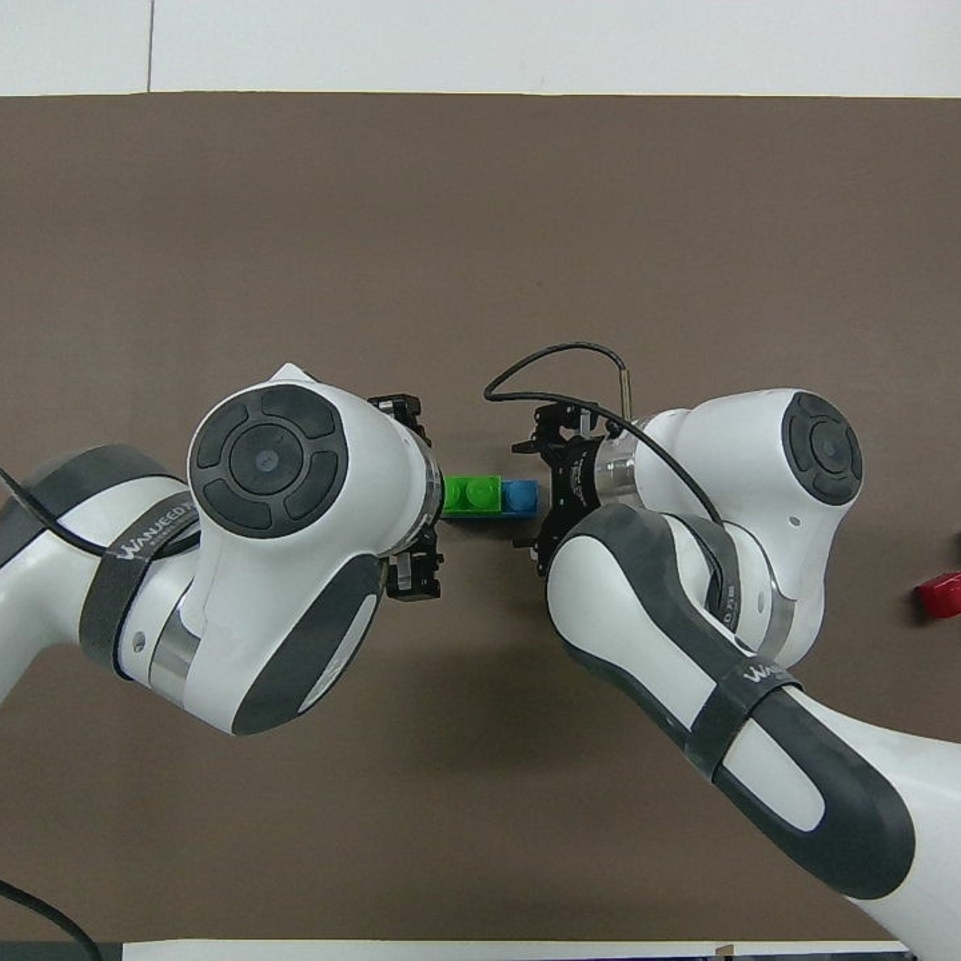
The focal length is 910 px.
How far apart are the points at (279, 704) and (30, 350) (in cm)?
61.1
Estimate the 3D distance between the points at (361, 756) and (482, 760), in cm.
11.0
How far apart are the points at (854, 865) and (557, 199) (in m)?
0.67
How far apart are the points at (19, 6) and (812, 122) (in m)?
0.80
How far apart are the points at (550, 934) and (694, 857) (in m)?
0.14
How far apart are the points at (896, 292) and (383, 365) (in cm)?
49.7
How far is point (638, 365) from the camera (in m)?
0.88
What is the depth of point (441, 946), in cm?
81.4
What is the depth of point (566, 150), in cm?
89.2
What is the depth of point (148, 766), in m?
0.82
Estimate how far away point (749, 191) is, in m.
0.89
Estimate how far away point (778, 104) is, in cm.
89.6
